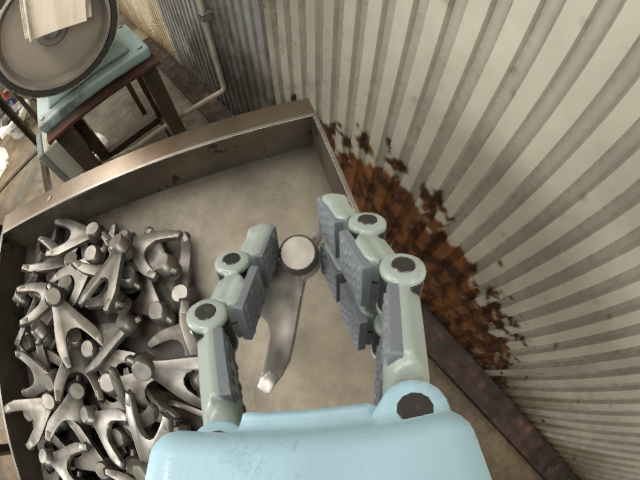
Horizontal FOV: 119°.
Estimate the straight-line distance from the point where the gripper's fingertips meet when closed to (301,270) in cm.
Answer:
1.2

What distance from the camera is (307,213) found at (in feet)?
1.033

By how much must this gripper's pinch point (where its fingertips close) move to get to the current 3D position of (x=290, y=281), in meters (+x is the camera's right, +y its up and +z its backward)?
(-0.005, -0.018, -0.008)

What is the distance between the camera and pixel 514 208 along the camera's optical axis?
377 millimetres

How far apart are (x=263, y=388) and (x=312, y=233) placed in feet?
0.274

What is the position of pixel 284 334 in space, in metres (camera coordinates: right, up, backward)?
(-0.018, -0.047, -0.146)

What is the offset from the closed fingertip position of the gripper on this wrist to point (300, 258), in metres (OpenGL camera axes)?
(0.001, -0.006, -0.001)

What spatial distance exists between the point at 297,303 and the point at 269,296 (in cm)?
1.5

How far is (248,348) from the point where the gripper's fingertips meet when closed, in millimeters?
161

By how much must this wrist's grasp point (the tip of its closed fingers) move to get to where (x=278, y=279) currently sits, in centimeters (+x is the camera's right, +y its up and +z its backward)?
(-1.1, -1.7, -0.9)

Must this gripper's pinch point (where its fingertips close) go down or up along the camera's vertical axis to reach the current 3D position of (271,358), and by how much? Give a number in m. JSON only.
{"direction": "down", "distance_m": 0.056}

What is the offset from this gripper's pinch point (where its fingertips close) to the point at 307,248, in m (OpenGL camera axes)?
(0.004, -0.001, -0.002)

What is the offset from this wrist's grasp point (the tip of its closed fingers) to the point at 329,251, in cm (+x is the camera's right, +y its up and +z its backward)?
(1.4, -0.2, -0.1)

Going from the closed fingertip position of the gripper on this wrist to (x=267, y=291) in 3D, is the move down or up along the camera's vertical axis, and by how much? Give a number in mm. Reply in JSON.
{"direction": "down", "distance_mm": 23}

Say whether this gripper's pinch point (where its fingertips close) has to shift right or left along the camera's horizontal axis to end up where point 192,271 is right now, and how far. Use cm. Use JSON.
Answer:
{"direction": "left", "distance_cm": 11.8}

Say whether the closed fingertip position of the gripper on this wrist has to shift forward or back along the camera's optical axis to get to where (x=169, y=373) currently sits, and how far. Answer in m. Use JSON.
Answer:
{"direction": "forward", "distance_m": 0.075}

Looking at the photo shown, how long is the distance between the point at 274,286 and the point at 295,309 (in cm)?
1.6

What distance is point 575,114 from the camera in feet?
0.713

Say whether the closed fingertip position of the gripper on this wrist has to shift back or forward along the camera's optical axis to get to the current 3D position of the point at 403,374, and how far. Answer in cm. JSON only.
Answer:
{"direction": "back", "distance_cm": 7.9}

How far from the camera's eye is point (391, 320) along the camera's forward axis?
7.6cm
